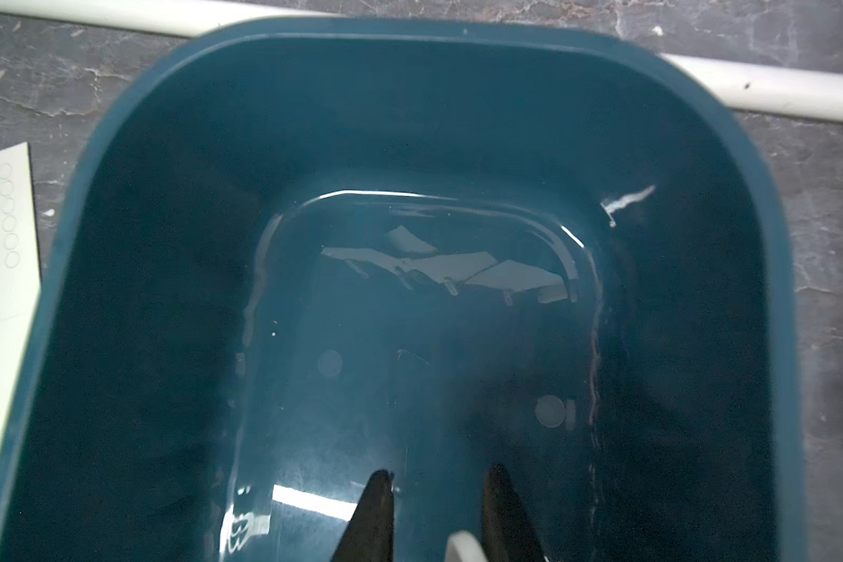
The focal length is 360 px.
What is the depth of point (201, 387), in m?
0.13
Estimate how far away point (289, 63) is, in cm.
9.8
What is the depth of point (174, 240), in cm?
11.1
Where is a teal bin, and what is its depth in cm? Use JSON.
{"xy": [420, 249], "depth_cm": 14.5}
